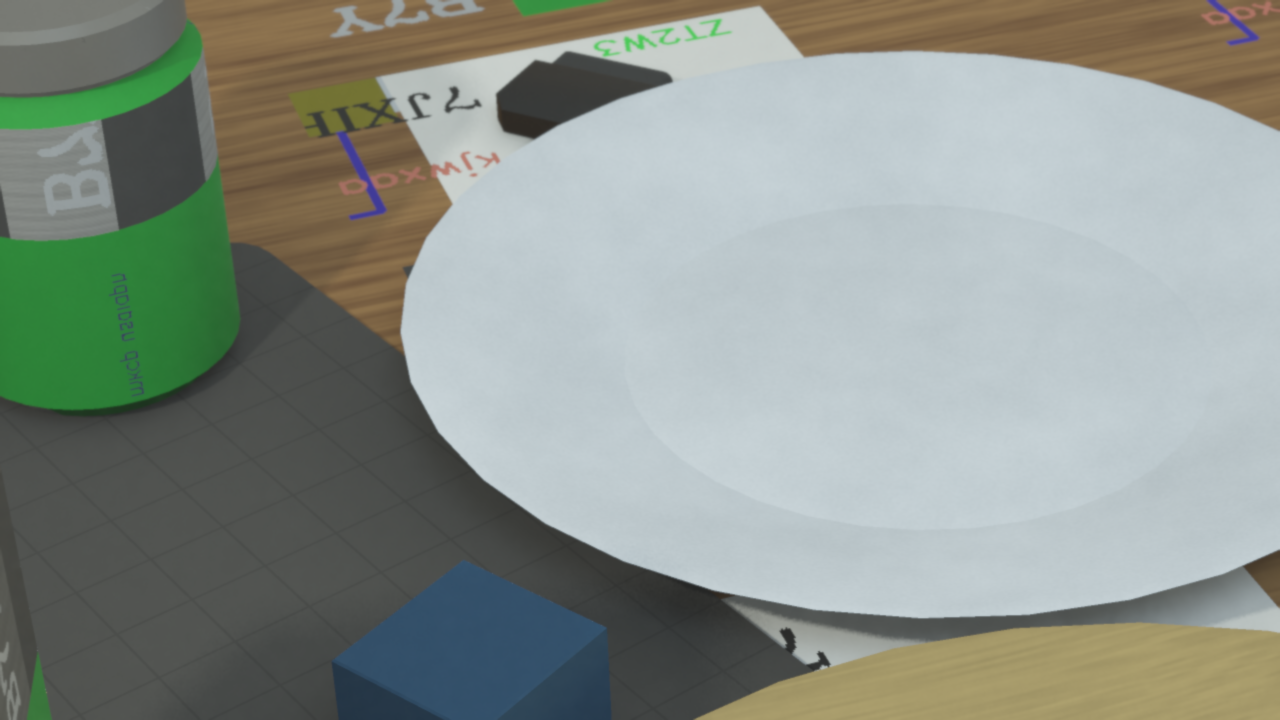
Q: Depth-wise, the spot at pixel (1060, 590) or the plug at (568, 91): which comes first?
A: The spot at pixel (1060, 590)
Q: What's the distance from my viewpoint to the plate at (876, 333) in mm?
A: 622 mm
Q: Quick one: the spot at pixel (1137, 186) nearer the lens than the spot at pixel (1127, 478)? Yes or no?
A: No
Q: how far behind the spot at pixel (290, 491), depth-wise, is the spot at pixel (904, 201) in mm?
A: 88 mm
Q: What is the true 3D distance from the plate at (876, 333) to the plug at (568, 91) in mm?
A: 133 mm
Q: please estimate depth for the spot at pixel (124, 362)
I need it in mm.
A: 595 mm
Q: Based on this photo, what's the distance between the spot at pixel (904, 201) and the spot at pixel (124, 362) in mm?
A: 197 mm
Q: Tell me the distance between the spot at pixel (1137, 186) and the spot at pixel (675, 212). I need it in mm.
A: 112 mm
